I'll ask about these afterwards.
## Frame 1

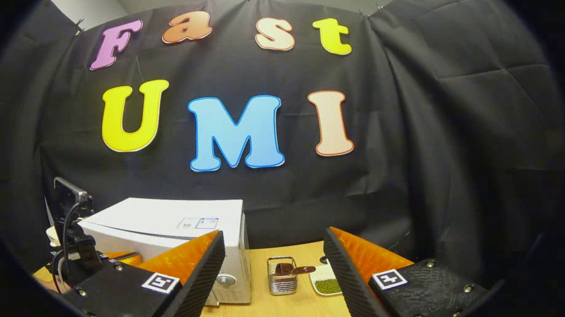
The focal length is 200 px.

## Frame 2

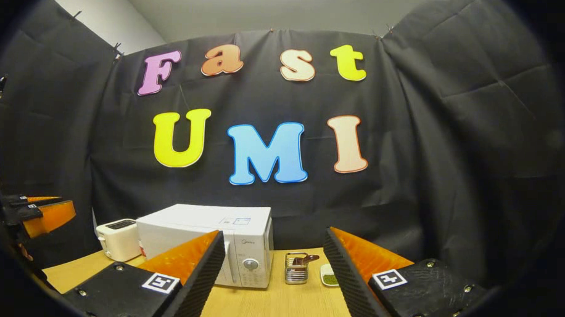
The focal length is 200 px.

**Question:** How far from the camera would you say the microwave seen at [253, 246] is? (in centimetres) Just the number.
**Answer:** 46.0

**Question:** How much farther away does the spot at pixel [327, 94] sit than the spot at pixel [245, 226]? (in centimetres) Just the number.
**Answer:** 39.9

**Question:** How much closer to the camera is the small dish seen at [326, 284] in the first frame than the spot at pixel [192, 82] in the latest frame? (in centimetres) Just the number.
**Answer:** 47.9

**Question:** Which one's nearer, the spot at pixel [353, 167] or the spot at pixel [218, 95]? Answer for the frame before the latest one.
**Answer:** spot at pixel [218, 95]

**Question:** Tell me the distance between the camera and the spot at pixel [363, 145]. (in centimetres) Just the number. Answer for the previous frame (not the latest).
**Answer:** 78.3

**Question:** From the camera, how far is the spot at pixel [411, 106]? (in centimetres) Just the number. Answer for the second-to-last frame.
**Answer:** 71.5

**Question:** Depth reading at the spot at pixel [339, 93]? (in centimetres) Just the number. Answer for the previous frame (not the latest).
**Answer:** 77.1

